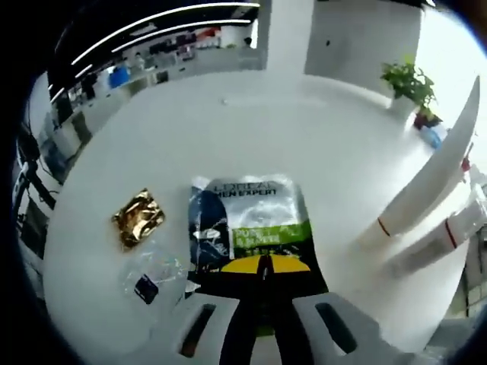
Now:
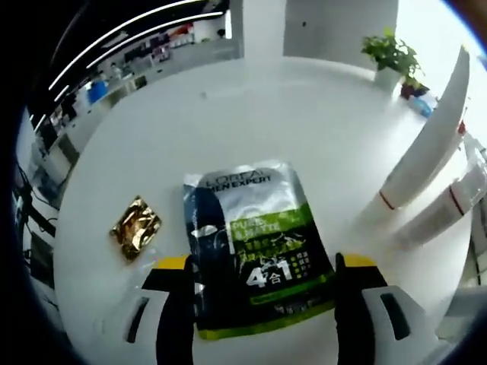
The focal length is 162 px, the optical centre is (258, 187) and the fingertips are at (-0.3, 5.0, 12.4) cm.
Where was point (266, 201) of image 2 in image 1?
[270, 213]
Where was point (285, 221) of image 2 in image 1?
[285, 235]
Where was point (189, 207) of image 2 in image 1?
[194, 209]
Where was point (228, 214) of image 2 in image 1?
[232, 220]
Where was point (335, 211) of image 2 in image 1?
[335, 231]
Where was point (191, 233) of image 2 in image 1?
[193, 234]
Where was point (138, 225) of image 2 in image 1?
[141, 216]
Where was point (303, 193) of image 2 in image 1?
[305, 210]
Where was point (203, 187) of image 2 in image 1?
[210, 191]
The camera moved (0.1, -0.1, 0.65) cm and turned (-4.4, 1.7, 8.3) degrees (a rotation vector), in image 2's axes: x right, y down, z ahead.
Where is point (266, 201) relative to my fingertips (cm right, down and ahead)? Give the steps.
In image 1: (270, 213)
Lens distortion: small
Without the rotation = (270, 213) rotated by (4.4, -1.7, -8.3) degrees = (268, 199)
Disparity in x = 268 - 266 = 2 px, too small to triangulate
Depth by eye: about 14.7 cm
Right of the camera = (x - centre x) * depth / focal length = (266 - 258) * 14.7 / 162 = 0.7 cm
Down from the camera = (y - centre y) * depth / focal length = (201 - 187) * 14.7 / 162 = 1.3 cm
From the fingertips = (right, down, depth) - fingertips = (0.7, 1.3, 14.7) - (-0.3, 5.0, 12.4) = (1.0, -3.7, 2.3) cm
Between the fingers? no
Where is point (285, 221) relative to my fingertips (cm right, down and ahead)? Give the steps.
In image 1: (285, 235)
Lens distortion: small
Without the rotation = (285, 235) rotated by (4.4, -1.7, -8.3) degrees = (285, 218)
Disparity in y = 218 - 221 = -3 px, too small to triangulate
Depth by eye: about 13.5 cm
Right of the camera: about 2.3 cm
Down from the camera: about 3.0 cm
From the fingertips = (right, down, depth) - fingertips = (2.3, 3.0, 13.5) - (-0.3, 5.0, 12.4) = (2.6, -2.0, 1.1) cm
Between the fingers? no
